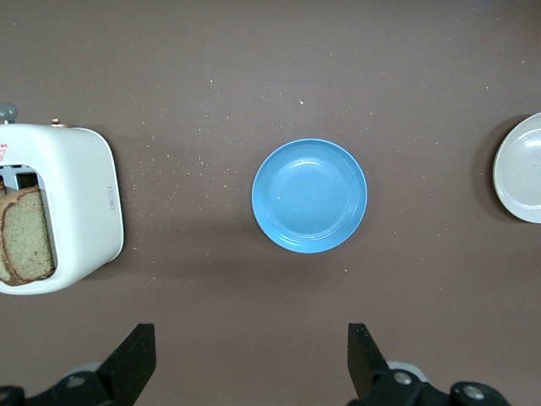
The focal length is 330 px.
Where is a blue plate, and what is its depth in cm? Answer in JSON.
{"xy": [309, 195], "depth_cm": 57.5}
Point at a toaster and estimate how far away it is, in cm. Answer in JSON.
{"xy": [73, 207], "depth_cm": 42.4}
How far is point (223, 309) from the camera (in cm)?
61.3
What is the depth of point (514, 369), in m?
0.655
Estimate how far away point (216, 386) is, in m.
0.639
